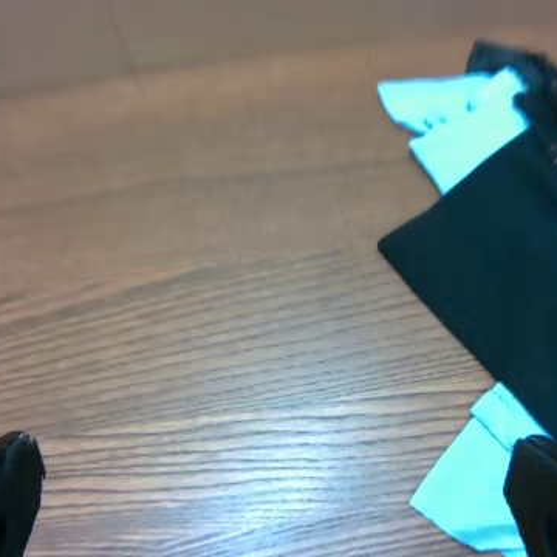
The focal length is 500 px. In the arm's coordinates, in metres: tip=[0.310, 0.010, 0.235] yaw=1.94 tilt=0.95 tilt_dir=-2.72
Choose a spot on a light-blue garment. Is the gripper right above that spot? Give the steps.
Light-blue garment: pixel (461, 116)
Spot straight below the gripper: (302, 533)
Error right in the picture ≈ 0.148 m
Error up in the picture ≈ 0.330 m
Picture right, in the arm's axes = (cos(yaw), sin(yaw)) = (cos(1.94), sin(1.94)) = (-0.361, 0.933)
Picture up, in the arm's axes = (-sin(yaw), cos(yaw)) = (-0.933, -0.361)
Move = error right × picture right + error up × picture up = 0.148 × (-0.361, 0.933) + 0.330 × (-0.933, -0.361) = (-0.361, 0.019) m
Target = tip + move = (0.310, 0.010) + (-0.361, 0.019) = (-0.051, 0.029) m
Length of the move = √((-0.361)² + 0.019²) = 0.361 m
Lined up (within 0.02 m)? 0.361 ≥ 0.02, so no
